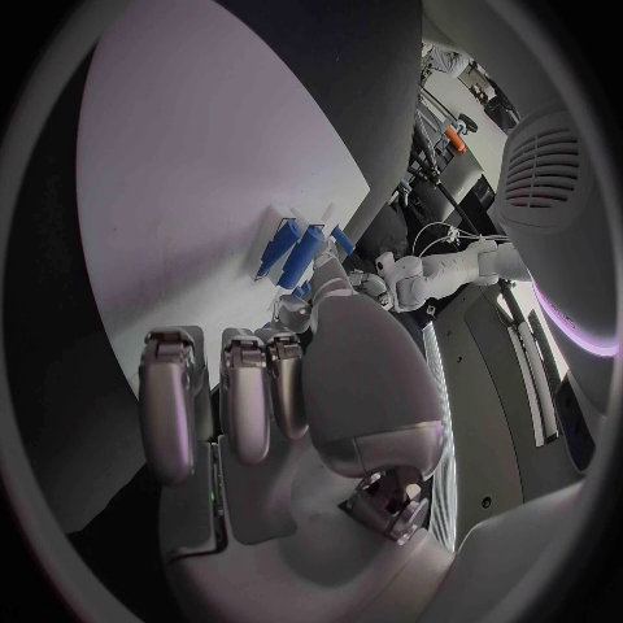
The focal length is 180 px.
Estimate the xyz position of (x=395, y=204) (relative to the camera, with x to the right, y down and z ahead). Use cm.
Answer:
(74.8, -72.7, 126.8)

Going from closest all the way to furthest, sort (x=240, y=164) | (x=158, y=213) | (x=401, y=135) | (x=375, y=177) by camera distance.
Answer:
(x=158, y=213) → (x=240, y=164) → (x=401, y=135) → (x=375, y=177)

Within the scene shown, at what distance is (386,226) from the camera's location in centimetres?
116.2

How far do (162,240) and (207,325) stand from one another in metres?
0.101

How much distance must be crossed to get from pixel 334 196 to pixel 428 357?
2705 mm

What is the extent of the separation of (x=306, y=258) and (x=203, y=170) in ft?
0.395

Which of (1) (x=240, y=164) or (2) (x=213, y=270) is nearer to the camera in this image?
(1) (x=240, y=164)

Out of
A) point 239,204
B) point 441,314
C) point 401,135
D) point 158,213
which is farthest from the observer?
point 441,314

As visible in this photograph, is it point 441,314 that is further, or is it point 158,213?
point 441,314

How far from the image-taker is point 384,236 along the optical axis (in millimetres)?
1209

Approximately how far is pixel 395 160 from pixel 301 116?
375 mm

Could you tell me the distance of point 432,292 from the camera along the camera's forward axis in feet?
1.318

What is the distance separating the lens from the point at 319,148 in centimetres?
11.9

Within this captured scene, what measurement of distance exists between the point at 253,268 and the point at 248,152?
0.087 m

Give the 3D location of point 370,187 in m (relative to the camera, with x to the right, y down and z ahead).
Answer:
(0.139, -0.218, 0.333)

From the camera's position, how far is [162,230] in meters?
0.064

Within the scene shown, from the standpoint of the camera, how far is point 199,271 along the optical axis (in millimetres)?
105

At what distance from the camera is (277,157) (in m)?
0.095

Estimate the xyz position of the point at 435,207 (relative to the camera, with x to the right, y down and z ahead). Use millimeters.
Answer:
(1047, -681, 1100)

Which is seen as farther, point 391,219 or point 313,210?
point 391,219

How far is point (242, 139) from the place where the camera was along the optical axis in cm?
6.8

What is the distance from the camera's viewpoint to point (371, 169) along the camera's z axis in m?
0.257

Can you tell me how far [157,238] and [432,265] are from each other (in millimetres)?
557
